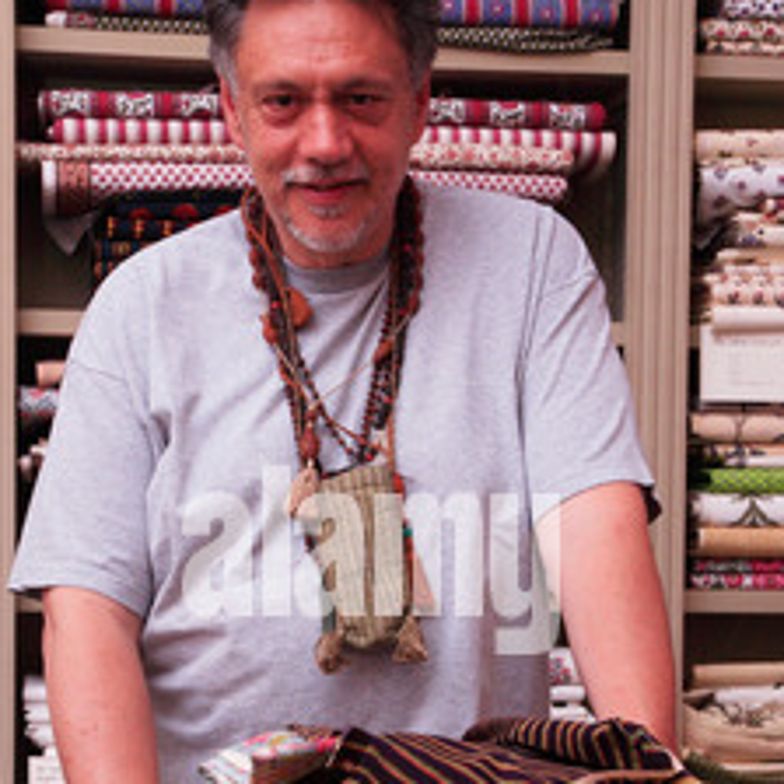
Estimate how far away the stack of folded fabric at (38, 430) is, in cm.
237.1
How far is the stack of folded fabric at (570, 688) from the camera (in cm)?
245.9
